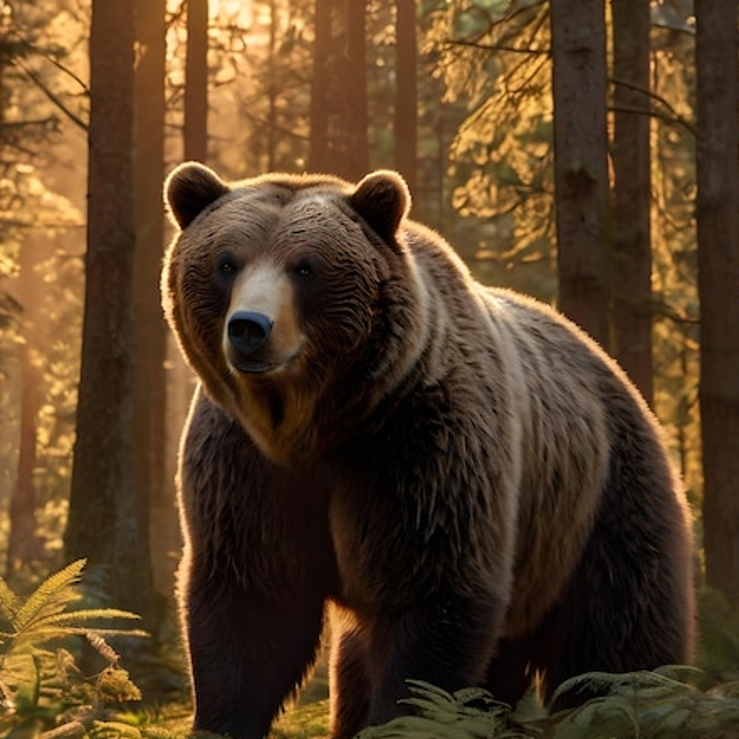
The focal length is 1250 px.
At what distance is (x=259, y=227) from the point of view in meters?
5.21

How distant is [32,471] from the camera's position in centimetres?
3324

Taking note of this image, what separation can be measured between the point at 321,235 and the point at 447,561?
144 centimetres

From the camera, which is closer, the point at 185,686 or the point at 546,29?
the point at 185,686

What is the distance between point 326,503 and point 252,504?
0.32 meters

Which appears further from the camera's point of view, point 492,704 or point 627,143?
point 627,143

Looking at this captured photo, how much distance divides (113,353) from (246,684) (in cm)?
547

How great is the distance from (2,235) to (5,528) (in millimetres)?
24705

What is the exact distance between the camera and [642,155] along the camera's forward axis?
14401mm

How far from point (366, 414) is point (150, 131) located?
11.0 metres

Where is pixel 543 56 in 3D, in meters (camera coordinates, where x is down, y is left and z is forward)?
(-3.26, -1.81, 13.09)

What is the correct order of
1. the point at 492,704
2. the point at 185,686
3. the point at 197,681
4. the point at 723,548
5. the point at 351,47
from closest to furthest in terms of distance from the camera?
the point at 197,681 < the point at 492,704 < the point at 185,686 < the point at 723,548 < the point at 351,47

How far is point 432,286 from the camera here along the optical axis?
5.71 metres

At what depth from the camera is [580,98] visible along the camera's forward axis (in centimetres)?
984

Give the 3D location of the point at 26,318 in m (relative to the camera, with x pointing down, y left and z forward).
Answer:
(-1.57, 10.53, 38.16)

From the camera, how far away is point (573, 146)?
979 cm

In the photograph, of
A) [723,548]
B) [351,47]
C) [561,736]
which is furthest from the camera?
[351,47]

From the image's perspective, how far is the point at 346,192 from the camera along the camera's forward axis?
5612 mm

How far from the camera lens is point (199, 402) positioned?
5.82 metres

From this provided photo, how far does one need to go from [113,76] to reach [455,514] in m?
6.67

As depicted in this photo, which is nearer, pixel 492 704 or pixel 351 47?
pixel 492 704

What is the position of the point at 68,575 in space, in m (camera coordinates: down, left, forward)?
(0.72, 1.06, 4.36)

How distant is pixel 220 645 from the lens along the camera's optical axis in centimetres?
531
